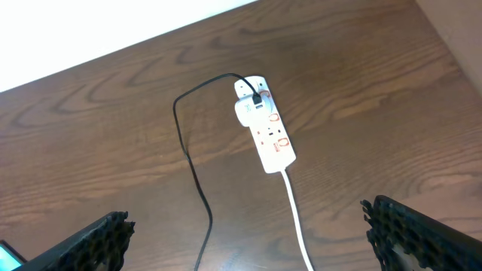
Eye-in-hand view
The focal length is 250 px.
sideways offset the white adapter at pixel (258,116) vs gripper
35 mm to the right
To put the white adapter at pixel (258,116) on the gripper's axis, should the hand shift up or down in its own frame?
down
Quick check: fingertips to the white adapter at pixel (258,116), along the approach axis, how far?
about 368 mm
